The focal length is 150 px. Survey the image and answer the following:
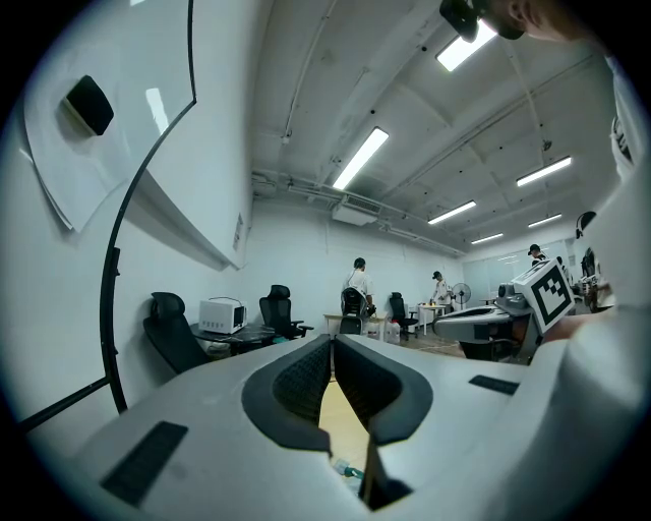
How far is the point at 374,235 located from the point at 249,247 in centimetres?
312.7

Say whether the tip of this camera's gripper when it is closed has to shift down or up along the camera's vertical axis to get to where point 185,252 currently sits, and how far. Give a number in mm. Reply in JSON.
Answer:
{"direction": "up", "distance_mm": 112}

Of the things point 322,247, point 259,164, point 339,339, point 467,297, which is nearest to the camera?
point 339,339

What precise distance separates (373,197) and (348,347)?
4.078 metres

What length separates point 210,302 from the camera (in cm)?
102.0

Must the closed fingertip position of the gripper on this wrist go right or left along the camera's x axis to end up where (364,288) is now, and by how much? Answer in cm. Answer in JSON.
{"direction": "right", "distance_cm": 50.8}

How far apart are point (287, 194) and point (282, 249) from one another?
1282 millimetres

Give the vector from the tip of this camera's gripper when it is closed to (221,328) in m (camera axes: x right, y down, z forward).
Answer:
(-0.846, 0.478, 0.889)

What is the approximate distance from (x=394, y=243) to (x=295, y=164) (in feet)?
11.054

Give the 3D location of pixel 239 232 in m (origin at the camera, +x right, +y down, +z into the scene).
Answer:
(-1.451, -0.452, 2.279)

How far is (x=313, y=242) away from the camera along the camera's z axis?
11.133ft

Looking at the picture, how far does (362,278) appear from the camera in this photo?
2180mm

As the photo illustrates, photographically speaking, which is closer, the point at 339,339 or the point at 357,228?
the point at 339,339

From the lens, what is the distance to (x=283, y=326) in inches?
76.08

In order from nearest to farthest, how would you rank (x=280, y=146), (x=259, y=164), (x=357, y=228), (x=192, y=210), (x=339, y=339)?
(x=339, y=339), (x=192, y=210), (x=280, y=146), (x=259, y=164), (x=357, y=228)

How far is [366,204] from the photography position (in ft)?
10.356

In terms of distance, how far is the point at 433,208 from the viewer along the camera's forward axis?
402.8 centimetres

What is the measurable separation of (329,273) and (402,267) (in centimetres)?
232.2

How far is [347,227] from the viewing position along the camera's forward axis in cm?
381.6

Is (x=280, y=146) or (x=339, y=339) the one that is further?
(x=280, y=146)

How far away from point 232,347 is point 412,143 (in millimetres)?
3667

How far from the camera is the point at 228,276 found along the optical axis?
86.43 inches

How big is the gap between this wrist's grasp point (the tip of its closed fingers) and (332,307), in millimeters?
3253

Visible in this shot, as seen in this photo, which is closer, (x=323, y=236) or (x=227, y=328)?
(x=227, y=328)

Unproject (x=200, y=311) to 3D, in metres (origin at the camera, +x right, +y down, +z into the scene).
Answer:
(-1.019, 0.413, 0.984)

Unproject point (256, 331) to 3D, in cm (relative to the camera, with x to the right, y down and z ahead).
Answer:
(-66.6, 66.0, 127.6)

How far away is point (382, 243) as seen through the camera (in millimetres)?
4147
